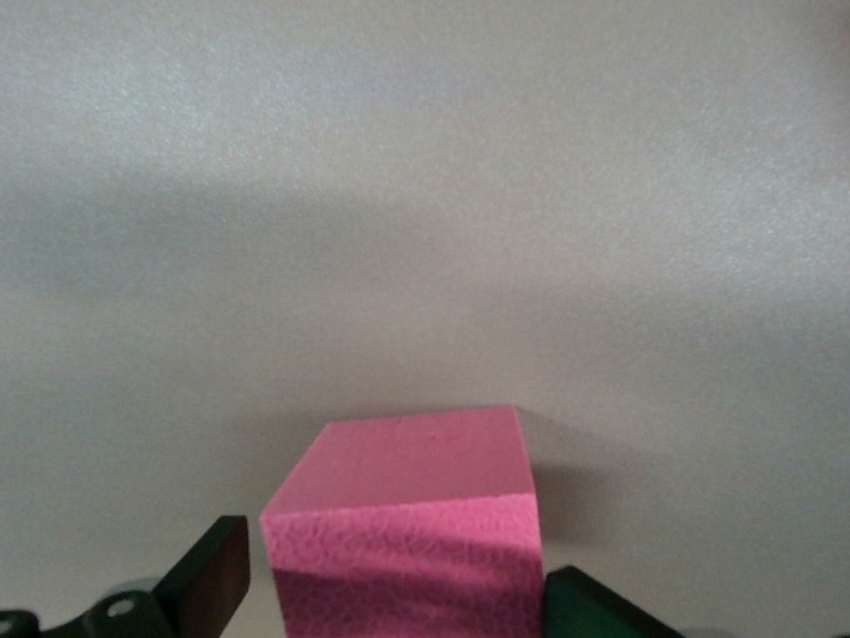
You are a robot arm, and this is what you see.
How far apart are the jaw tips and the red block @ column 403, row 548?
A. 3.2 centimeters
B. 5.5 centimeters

B. 5.5 centimeters

